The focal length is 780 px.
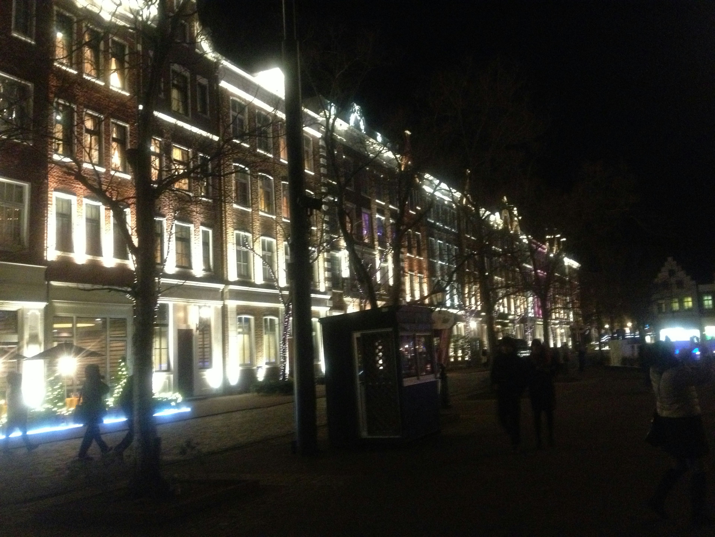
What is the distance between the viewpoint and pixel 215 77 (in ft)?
59.2

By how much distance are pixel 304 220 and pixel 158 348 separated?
18.0 metres

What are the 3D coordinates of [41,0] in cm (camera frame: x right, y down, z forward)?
(-956, -810, 2373)

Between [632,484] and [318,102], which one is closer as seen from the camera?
[632,484]

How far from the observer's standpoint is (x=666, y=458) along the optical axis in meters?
11.6

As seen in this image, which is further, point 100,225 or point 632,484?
point 100,225

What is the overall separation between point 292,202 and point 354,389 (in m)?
3.63

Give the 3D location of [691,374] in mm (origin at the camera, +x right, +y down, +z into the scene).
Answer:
(3262, 1033, 7672)

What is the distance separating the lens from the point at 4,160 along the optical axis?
2353 centimetres

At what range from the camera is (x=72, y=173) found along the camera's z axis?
448 inches

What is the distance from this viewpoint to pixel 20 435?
2020 cm

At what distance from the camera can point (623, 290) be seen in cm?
7100

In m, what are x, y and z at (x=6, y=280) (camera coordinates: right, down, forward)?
(-10.46, 0.36, 23.36)

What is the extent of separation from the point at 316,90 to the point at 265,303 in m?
17.1

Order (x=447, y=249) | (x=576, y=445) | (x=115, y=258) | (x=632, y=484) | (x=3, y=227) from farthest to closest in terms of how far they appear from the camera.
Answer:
(x=447, y=249) → (x=115, y=258) → (x=3, y=227) → (x=576, y=445) → (x=632, y=484)

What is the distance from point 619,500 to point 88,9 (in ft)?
33.4

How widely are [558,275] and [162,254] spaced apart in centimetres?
2624

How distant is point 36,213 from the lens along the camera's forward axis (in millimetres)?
24625

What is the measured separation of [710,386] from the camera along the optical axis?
2920 cm

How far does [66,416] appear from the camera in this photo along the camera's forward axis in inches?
877

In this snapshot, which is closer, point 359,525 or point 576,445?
point 359,525

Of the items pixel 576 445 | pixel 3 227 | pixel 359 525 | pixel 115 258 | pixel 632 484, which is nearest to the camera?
pixel 359 525

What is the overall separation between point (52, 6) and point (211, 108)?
62.3ft
